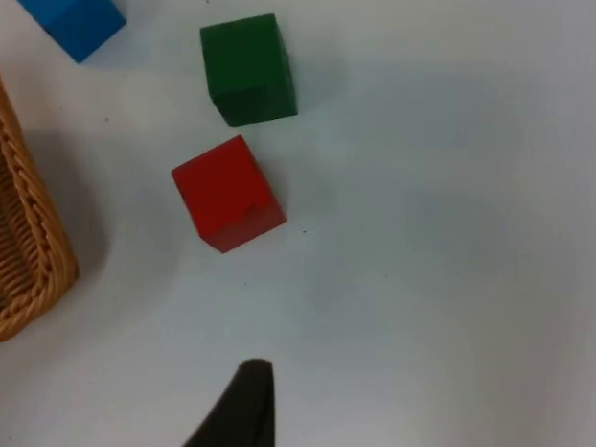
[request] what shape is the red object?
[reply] a cube
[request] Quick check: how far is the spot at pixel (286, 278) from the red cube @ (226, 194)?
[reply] 0.072 m.
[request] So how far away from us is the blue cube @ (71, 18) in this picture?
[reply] 0.410 m.
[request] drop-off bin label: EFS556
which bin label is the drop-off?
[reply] The drop-off bin label is EFS556.
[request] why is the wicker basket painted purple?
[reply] it's not purple, it's brown
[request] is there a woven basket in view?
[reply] yes, at the left edge
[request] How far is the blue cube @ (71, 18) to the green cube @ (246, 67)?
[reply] 0.136 m.
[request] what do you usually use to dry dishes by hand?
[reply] a dish towel
